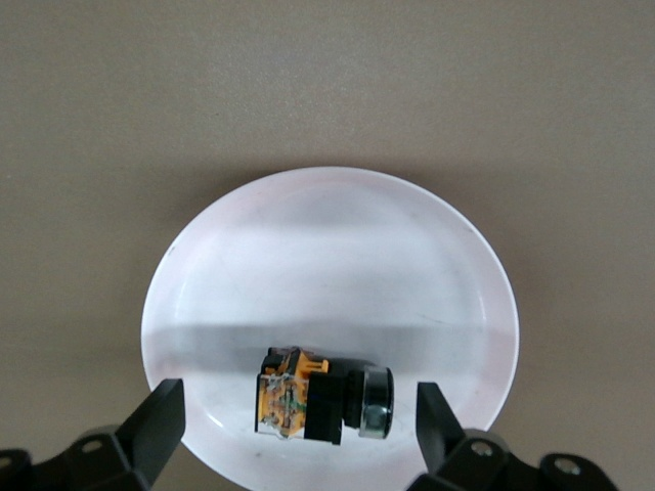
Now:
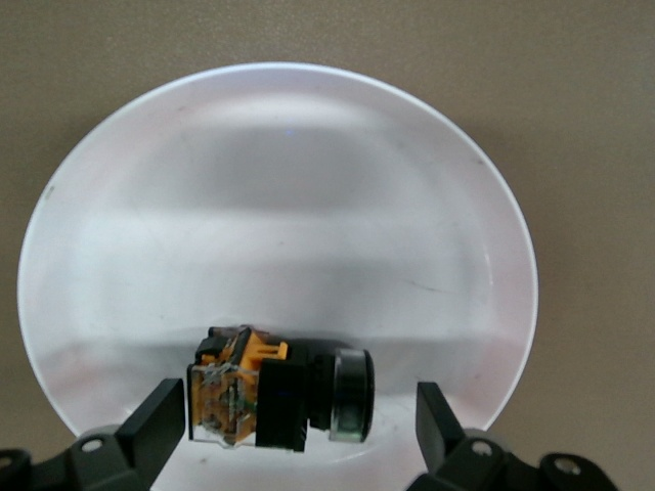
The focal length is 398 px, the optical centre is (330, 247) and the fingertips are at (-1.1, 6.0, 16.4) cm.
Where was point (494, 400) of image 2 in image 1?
[490, 411]
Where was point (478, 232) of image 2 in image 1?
[473, 279]
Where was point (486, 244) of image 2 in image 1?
[479, 289]
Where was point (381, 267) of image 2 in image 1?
[399, 304]
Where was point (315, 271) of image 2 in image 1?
[349, 307]
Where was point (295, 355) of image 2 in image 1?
[334, 370]
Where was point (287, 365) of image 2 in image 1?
[328, 376]
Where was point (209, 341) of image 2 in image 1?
[270, 357]
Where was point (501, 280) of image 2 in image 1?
[492, 316]
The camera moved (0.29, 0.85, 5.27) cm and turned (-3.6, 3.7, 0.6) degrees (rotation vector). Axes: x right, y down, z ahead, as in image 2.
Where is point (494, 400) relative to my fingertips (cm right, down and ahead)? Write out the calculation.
Same point in image 1: (490, 411)
Lens distortion: small
With the camera's turn undone = (490, 411) rotated by (3.6, -3.7, -0.6) degrees = (459, 378)
Shift in x = 459 - 494 = -35 px
Pixels from centre = 459 - 330 = 129 px
Depth = (focal length · move right - pixels from centre · move ahead) / shift = (398 · 0.29 - 129 · 5.27) / (-35) = (115.42 - 679.83) / (-35) = -564.41 / (-35) = 16.1 cm
Right of the camera = (x - centre x) · depth / focal length = (494 - 330) · 16.1 / 398 = 6.6 cm
Down from the camera = (y - centre y) · depth / focal length = (400 - 247) · 16.1 / 398 = 6.2 cm
Offset = (right, down, depth) - fingertips = (6.6, 6.2, 16.1) - (-1.1, 6.0, 16.4) = (7.7, 0.2, -0.3) cm
Between the fingers? no
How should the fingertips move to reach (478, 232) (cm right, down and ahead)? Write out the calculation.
Same point in image 1: (473, 279)
Lens distortion: small
With the camera's turn undone = (473, 279) rotated by (3.6, -3.7, -0.6) degrees = (444, 252)
Shift in x = 444 - 478 = -34 px
Pixels from centre = 444 - 330 = 114 px
Depth = (focal length · move right - pixels from centre · move ahead) / shift = (398 · 0.29 - 114 · 5.27) / (-34) = (115.42 - 600.78) / (-34) = -485.36 / (-34) = 14.3 cm
Right of the camera = (x - centre x) · depth / focal length = (478 - 330) · 14.3 / 398 = 5.3 cm
Down from the camera = (y - centre y) · depth / focal length = (232 - 247) · 14.3 / 398 = -0.5 cm
Offset = (right, down, depth) - fingertips = (5.3, -0.5, 14.3) - (-1.1, 6.0, 16.4) = (6.4, -6.5, -2.1) cm
Between the fingers? no
